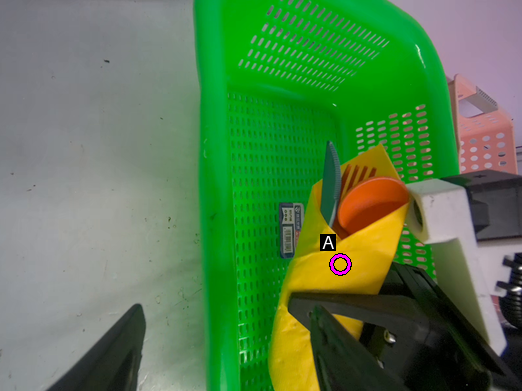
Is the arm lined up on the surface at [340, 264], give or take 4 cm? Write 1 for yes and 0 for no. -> 0
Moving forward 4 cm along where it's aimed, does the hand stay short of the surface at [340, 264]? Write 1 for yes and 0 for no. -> 1
